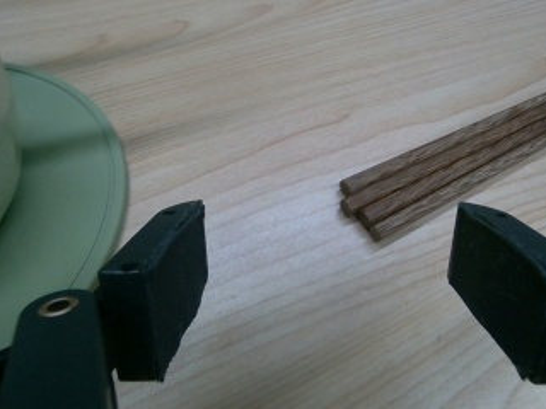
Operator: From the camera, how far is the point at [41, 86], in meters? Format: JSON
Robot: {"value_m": 0.168}
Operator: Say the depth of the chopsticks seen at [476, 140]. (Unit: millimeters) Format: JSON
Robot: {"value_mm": 160}
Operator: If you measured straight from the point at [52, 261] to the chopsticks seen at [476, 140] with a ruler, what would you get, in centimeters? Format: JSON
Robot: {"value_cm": 17.4}
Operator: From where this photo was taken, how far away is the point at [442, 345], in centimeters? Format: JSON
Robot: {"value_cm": 12.0}
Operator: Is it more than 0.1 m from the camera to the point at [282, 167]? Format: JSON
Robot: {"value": true}
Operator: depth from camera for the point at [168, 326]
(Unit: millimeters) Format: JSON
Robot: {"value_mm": 74}
